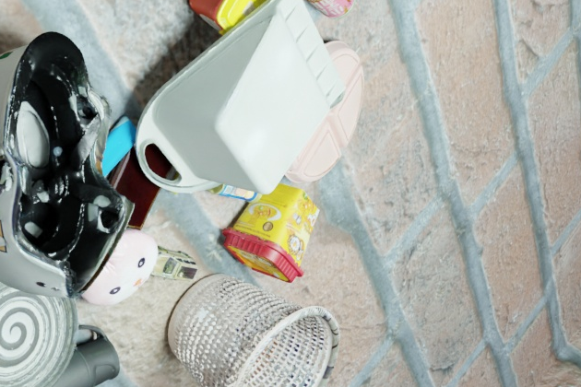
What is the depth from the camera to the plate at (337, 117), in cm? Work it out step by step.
Edges: (345, 43), (302, 185)
Real span across the line of sight ≈ 23.0 cm
Span in the image = √((345 − 302)² + (185 − 43)²) = 148 px
Focal length ≈ 850 px
Distance from the camera = focal length × real span / span in the image = 850 × 23.0 / 148 = 132.1 cm
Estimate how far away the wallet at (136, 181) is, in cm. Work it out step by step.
Edges: (162, 155), (128, 226)
Real span across the line of sight ≈ 10.4 cm
Span in the image = √((162 − 128)² + (226 − 155)²) = 79 px
Distance from the camera = focal length × real span / span in the image = 850 × 10.4 / 79 = 111.9 cm
